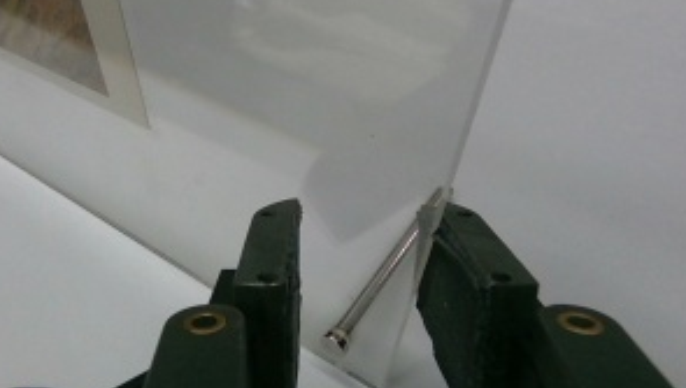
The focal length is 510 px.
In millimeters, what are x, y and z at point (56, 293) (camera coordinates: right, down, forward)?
(-89, 31, 151)

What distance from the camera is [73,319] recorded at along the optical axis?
5.74 inches

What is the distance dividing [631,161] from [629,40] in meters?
0.065

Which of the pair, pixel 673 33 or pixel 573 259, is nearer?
pixel 573 259

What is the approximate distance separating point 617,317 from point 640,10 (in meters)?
0.147

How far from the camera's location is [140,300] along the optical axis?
150 millimetres

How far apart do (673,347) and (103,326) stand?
0.162 meters

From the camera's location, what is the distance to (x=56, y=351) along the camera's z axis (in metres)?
0.140

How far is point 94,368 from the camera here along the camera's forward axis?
0.137 m

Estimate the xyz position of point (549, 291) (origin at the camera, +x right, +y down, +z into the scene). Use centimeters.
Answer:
(6.1, 2.9, 15.2)

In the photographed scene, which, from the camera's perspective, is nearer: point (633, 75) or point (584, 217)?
point (584, 217)

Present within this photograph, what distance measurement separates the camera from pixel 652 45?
0.212 meters

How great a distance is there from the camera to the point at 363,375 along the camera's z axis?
5.38 inches

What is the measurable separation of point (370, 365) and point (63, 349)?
0.088m

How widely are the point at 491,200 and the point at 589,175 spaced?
0.035 metres

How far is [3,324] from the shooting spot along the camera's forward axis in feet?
0.478

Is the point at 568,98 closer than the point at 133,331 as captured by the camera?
No

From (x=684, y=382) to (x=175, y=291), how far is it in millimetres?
144

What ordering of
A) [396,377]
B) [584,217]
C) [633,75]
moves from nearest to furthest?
[396,377] < [584,217] < [633,75]

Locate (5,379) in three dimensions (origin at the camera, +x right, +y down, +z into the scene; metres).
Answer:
(-0.095, 0.053, 0.136)

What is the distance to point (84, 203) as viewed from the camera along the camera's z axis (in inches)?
7.13

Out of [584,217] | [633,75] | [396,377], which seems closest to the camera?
[396,377]

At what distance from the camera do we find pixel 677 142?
0.599 ft
